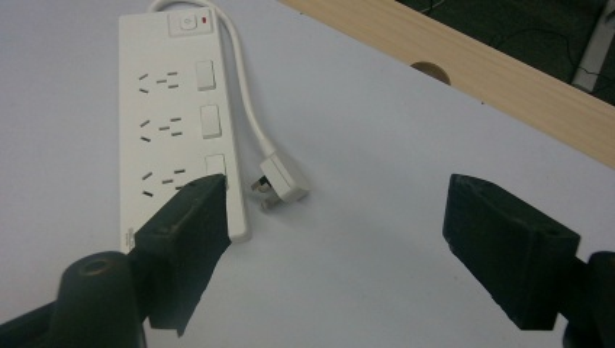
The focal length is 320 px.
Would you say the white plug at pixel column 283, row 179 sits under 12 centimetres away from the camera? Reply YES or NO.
NO

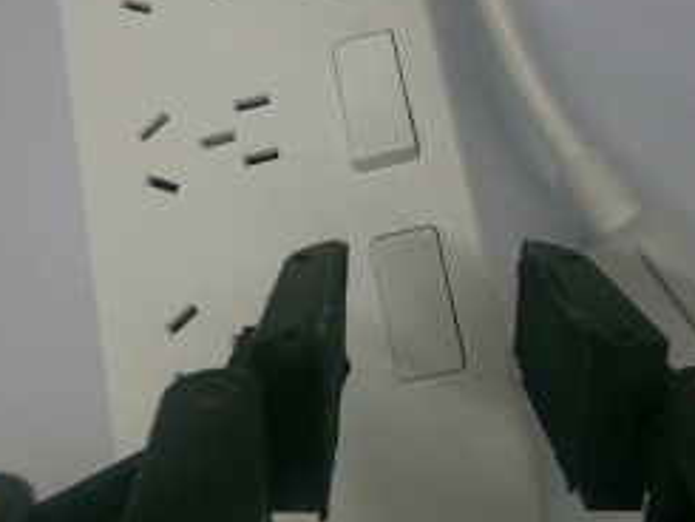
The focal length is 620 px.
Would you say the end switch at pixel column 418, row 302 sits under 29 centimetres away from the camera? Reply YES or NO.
YES

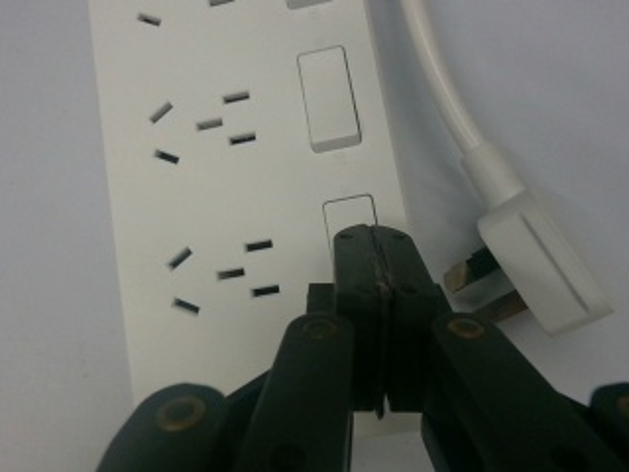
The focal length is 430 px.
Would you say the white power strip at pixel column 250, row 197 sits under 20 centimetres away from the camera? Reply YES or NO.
YES

